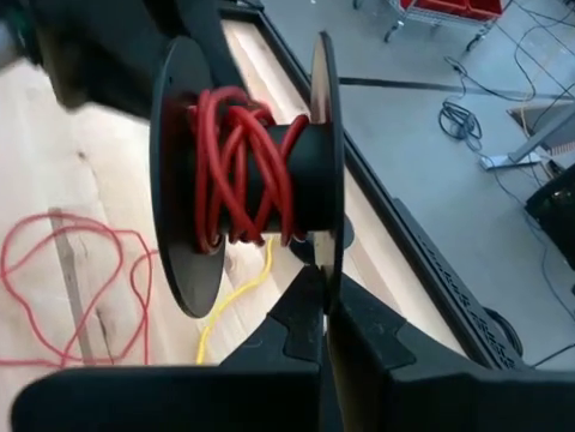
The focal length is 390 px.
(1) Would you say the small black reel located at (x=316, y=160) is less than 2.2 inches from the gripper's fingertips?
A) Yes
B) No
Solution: A
